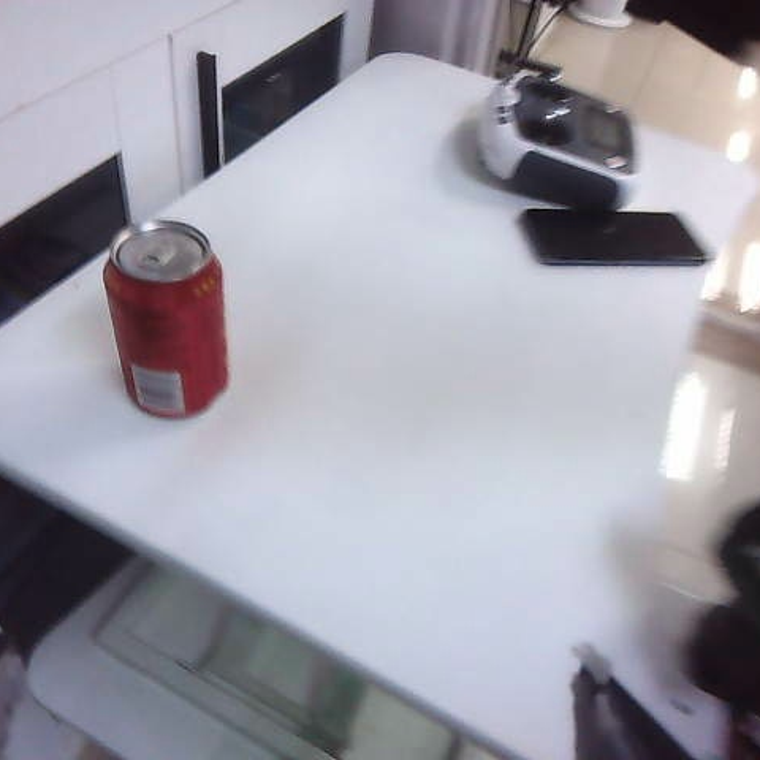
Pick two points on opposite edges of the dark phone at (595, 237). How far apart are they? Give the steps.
Physical size ~ 15.5 cm
Edge pixels: (526, 237), (695, 239)
Apparent size = sqrt((695 - 526)**2 + (239 - 237)**2) = 169 px
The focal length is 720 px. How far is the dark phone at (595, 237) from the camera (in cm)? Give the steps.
Depth = focal length * physical size / apparent size = 720 * 15.5 / 169 = 66.0 cm
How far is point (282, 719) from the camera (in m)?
0.701
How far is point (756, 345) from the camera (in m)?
1.789
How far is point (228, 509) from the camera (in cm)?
41.7
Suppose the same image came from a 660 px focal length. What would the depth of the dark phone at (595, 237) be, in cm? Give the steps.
Depth = focal length * physical size / apparent size = 660 * 15.5 / 169 = 60.5 cm
